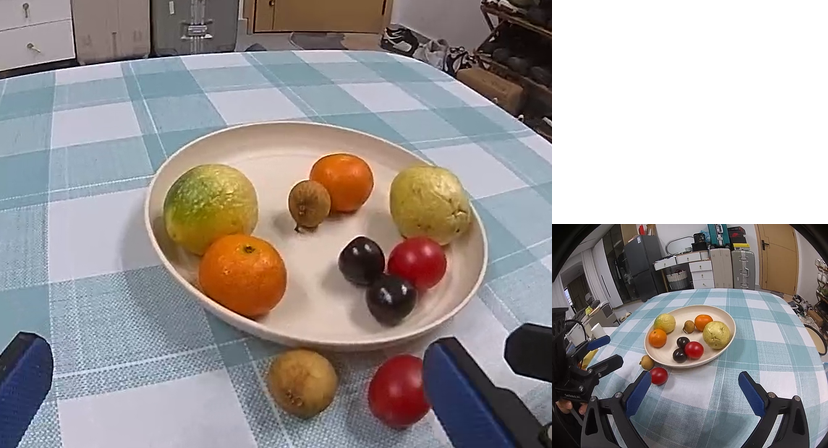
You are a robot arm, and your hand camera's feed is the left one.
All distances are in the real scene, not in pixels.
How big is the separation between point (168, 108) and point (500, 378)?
0.386 m

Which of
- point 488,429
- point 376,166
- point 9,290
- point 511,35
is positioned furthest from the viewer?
point 511,35

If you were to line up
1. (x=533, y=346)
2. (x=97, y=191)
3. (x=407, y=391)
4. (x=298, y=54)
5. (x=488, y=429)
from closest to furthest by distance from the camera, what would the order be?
1. (x=488, y=429)
2. (x=533, y=346)
3. (x=407, y=391)
4. (x=97, y=191)
5. (x=298, y=54)

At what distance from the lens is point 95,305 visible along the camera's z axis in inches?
9.35

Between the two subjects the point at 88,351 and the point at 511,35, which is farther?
the point at 511,35

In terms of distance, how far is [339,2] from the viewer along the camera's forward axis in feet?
7.820

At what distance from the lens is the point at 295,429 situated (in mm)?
194

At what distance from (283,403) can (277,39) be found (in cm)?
237.4

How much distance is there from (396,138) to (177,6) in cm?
147.2

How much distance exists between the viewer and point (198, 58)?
0.569 meters

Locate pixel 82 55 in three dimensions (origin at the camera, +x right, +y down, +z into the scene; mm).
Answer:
(-758, -672, 1559)

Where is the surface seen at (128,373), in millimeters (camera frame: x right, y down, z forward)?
(-73, 76, 207)

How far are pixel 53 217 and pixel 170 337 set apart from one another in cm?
13.6

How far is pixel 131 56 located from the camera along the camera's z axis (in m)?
1.648

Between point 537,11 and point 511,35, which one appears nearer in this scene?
point 537,11

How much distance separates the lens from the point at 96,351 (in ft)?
0.702

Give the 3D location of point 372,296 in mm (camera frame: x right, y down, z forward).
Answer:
(54, 40, 240)

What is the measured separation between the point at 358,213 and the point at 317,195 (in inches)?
2.03

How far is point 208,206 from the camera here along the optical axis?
242mm

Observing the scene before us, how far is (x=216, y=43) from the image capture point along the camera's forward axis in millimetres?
1728

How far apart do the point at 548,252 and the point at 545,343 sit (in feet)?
0.672

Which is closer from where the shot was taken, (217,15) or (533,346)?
(533,346)

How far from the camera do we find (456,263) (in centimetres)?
27.8
